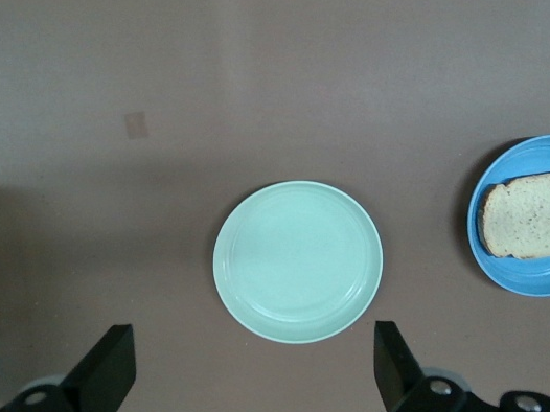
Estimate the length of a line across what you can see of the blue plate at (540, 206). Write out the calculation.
Actual size ≈ 19.4 cm
Edges: (540, 136), (540, 295)
Size in the image = 295 − 136 = 159 px
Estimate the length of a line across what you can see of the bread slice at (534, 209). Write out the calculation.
Actual size ≈ 10.1 cm
Edges: (532, 176), (538, 257)
Size in the image = √((538 − 532)² + (257 − 176)²) = 81 px
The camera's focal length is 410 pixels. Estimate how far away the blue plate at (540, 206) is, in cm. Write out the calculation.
Distance = focal length × actual size / size in the image = 410 × 19.4 / 159 = 50.0 cm
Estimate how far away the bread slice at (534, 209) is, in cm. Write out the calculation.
Distance = focal length × actual size / size in the image = 410 × 10.1 / 81 = 51.1 cm
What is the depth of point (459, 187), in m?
0.49
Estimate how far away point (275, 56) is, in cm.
46.0
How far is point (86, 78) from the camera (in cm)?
45.4
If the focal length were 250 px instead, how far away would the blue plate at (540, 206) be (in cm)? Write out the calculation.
Distance = focal length × actual size / size in the image = 250 × 19.4 / 159 = 30.5 cm
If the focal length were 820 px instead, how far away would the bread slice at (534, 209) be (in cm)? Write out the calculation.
Distance = focal length × actual size / size in the image = 820 × 10.1 / 81 = 102.2 cm
